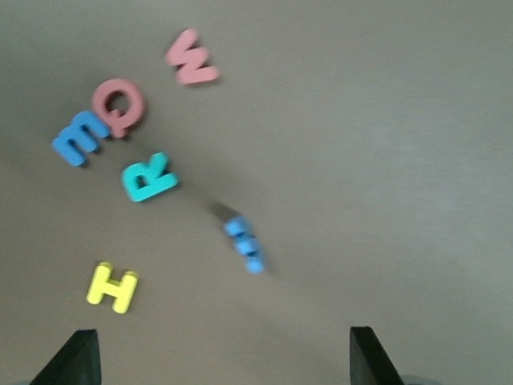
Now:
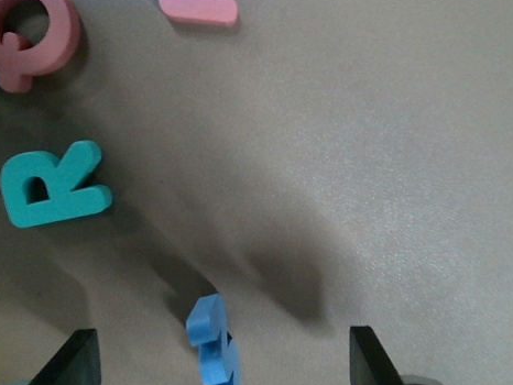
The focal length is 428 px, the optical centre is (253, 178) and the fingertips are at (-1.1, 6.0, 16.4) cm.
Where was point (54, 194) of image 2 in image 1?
[149, 181]
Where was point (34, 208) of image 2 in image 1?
[141, 191]
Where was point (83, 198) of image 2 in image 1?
[163, 181]
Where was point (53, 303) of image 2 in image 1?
[160, 238]
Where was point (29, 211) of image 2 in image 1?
[139, 193]
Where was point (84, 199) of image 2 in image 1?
[164, 181]
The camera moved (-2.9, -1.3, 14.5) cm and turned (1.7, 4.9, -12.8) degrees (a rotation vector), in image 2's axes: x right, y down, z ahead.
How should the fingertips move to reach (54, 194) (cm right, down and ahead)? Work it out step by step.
Same point in image 1: (149, 181)
Lens distortion: small
Corrected for the turn = (149, 181) rotated by (-1.7, -4.9, 12.8) degrees = (110, 166)
Shift in x = 110 − 54 = 56 px
Pixels from centre = 110 − 253 = -143 px
Depth = (focal length × move right − pixels from centre × move ahead) / shift = (428 × (-2.9) − (-143) × 14.5) / 56 = (-1241.2 − (-2073.5)) / 56 = 832.3 / 56 = 14.9 cm
Right of the camera = (x − centre x) × depth / focal length = (54 − 253) × 14.9 / 428 = -6.9 cm
Down from the camera = (y − centre y) × depth / focal length = (194 − 178) × 14.9 / 428 = 0.6 cm
From the fingertips = (right, down, depth) − fingertips = (-6.9, 0.6, 14.9) − (-1.1, 6.0, 16.4) = (-5.8, -5.4, -1.5) cm
Is that point where the fingertips would close? no
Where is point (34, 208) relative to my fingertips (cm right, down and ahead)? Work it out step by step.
Same point in image 1: (141, 191)
Lens distortion: small
Corrected for the turn = (141, 191) rotated by (-1.7, -4.9, 12.8) degrees = (100, 174)
Shift in x = 100 − 34 = 66 px
Pixels from centre = 100 − 253 = -153 px
Depth = (focal length × move right − pixels from centre × move ahead) / shift = (428 × (-2.9) − (-153) × 14.5) / 66 = (-1241.2 − (-2218.5)) / 66 = 977.3 / 66 = 14.8 cm
Right of the camera = (x − centre x) × depth / focal length = (34 − 253) × 14.8 / 428 = -7.6 cm
Down from the camera = (y − centre y) × depth / focal length = (208 − 178) × 14.8 / 428 = 1.0 cm
From the fingertips = (right, down, depth) − fingertips = (-7.6, 1.0, 14.8) − (-1.1, 6.0, 16.4) = (-6.5, -5.0, -1.6) cm
Is that point where the fingertips would close? no
